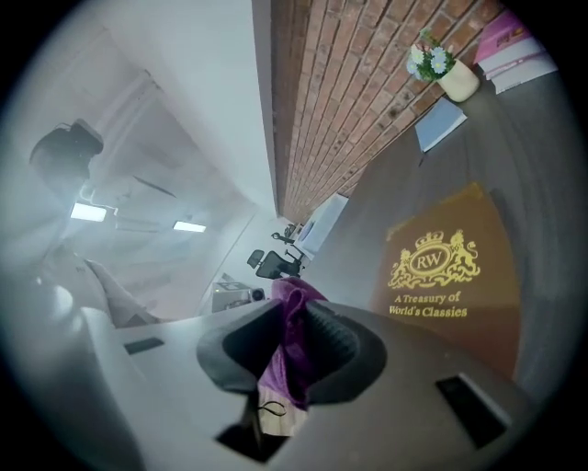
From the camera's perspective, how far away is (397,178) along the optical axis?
1.087 ft

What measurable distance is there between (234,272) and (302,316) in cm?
471.8

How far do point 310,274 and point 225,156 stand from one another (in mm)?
1993

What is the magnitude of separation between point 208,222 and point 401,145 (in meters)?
4.859

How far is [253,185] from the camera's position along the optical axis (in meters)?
2.333

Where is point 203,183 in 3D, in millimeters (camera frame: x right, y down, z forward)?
(-2048, -1139, 2794)

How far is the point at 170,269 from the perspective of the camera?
3374mm

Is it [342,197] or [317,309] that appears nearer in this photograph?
[317,309]

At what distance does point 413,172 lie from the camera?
0.265m

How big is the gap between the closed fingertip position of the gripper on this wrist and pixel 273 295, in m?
0.026

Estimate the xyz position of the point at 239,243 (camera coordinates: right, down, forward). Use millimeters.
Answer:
(-1690, 337, 4271)

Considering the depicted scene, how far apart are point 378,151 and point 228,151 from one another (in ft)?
5.288

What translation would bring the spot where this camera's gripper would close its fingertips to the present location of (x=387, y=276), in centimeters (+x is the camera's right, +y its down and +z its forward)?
(12.8, 0.2, 4.6)

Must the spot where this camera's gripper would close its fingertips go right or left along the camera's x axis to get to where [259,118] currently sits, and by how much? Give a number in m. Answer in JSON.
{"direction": "left", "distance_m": 0.192}

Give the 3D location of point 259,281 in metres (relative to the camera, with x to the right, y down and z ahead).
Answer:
(-1.034, 1.531, 4.208)

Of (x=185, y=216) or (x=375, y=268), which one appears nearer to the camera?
(x=375, y=268)

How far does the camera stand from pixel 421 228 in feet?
0.446

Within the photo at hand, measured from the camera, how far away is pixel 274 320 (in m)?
0.092

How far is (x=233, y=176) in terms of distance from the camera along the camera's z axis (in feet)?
8.275

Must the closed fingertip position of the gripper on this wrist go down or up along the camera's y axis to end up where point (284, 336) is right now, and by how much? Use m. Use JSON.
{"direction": "down", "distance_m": 0.029}

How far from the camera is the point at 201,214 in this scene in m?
3.514

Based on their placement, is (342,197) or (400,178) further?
(342,197)

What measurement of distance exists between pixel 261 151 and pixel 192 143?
1823 millimetres

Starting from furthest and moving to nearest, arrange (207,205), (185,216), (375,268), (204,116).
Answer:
(207,205), (185,216), (204,116), (375,268)

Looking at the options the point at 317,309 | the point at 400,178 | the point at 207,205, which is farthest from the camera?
the point at 207,205

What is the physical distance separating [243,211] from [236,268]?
1.857 m

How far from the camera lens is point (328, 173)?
1.064m
